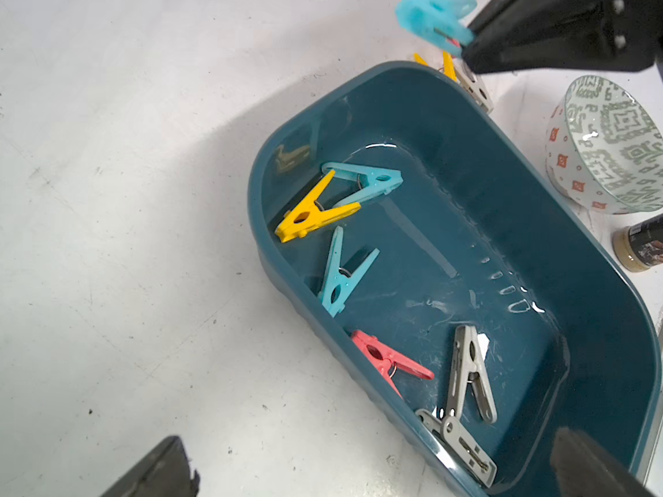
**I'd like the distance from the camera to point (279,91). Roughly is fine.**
about 267 millimeters

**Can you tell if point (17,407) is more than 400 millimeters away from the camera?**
no

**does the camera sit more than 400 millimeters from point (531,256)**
no

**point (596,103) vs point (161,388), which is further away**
point (596,103)

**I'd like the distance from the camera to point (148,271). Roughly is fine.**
about 210 millimeters

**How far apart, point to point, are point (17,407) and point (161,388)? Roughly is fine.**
about 55 millimeters

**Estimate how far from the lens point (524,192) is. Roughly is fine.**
about 240 millimeters

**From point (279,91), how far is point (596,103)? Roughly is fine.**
about 289 millimeters

